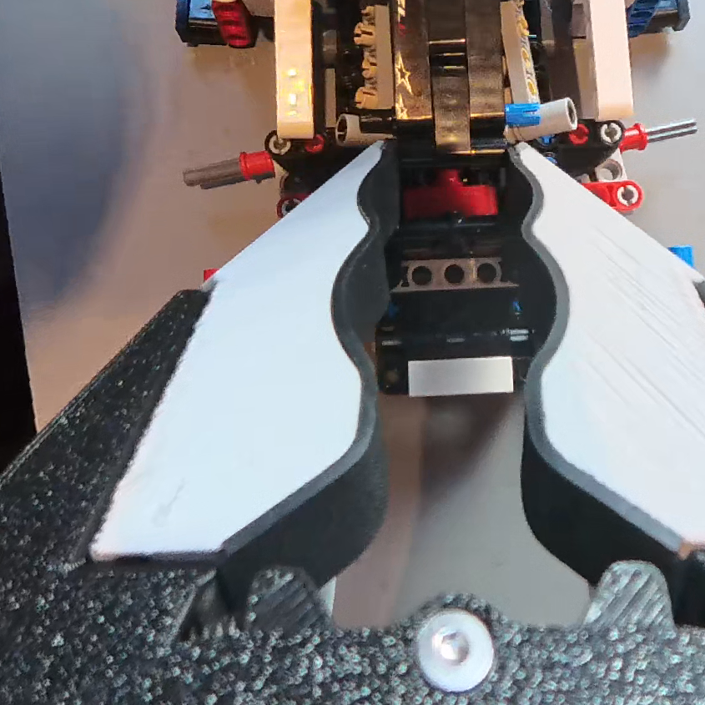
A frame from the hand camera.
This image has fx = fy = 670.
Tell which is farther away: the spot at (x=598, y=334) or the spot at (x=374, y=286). spot at (x=374, y=286)
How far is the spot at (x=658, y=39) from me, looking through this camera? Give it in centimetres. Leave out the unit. 17.2
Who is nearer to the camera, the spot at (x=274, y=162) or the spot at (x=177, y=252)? spot at (x=274, y=162)
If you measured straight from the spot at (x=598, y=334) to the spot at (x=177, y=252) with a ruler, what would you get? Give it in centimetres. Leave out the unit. 13.3
